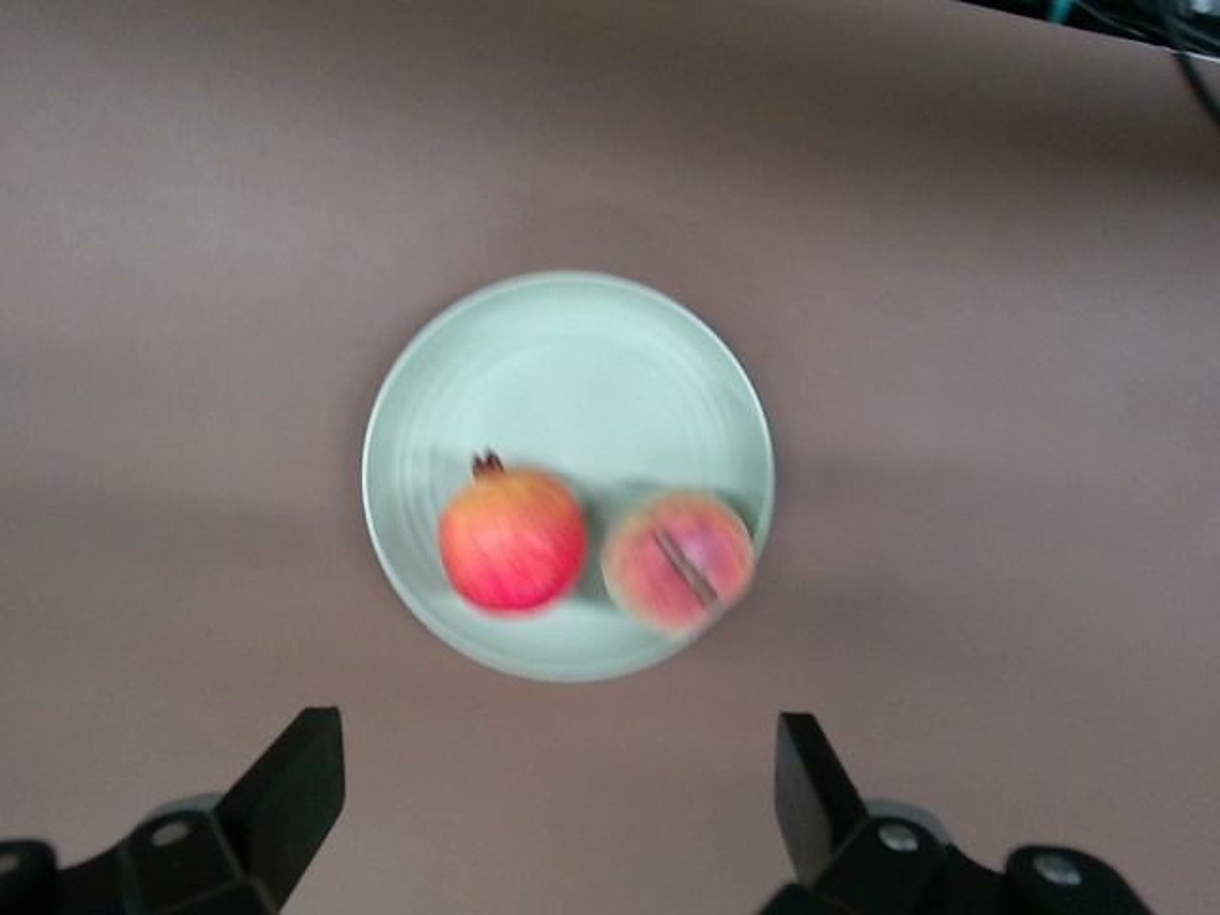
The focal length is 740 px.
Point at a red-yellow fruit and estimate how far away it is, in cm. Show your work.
Position in the image: (509, 532)
Edge pixels: (487, 611), (536, 470)
Span in the image = √((536 − 487)² + (611 − 470)²) = 149 px
Real span ≈ 7.4 cm
Depth = focal length × real span / span in the image = 740 × 7.4 / 149 = 36.8 cm
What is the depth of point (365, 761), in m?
0.450
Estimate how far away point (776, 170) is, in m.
0.415
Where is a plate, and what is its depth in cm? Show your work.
Position in the image: (578, 372)
Edge pixels: (445, 639), (685, 309)
Span in the image = √((685 − 445)² + (639 − 309)²) = 408 px
Real span ≈ 23.3 cm
Depth = focal length × real span / span in the image = 740 × 23.3 / 408 = 42.3 cm
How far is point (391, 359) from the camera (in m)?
0.417
